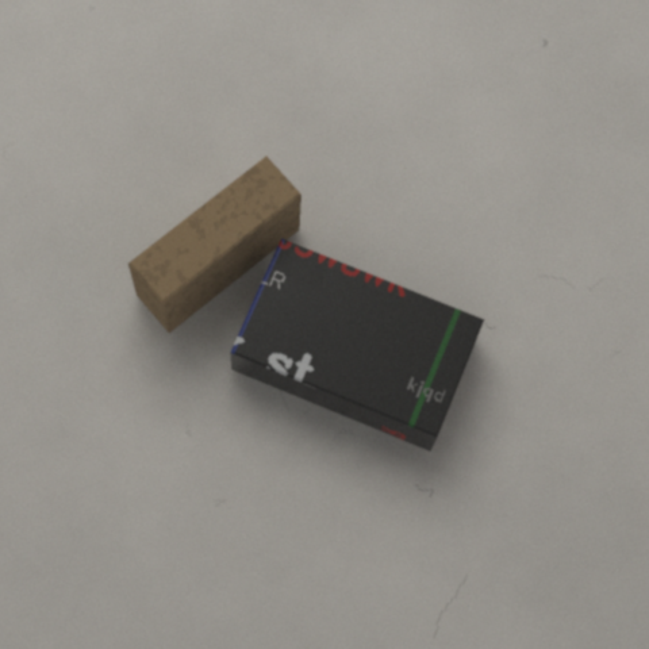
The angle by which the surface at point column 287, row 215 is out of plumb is 0 deg.
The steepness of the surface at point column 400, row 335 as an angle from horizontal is 0 deg.
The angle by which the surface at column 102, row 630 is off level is 0 deg.
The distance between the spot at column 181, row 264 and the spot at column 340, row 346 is 6 cm.
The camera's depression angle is 73 deg.
